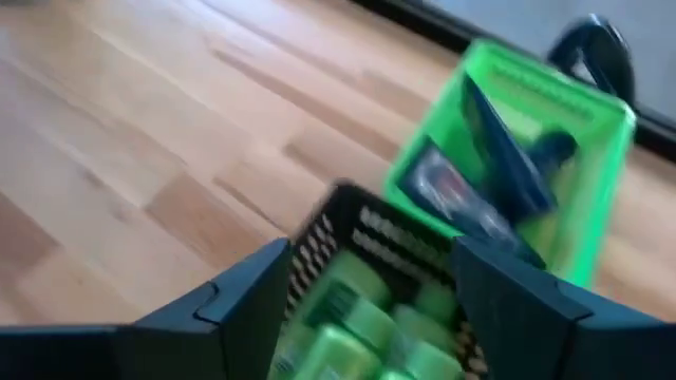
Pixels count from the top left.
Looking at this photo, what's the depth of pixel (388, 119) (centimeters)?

27.6 centimetres.

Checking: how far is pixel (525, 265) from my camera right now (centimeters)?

8.2 centimetres.

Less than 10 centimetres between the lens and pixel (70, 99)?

No.

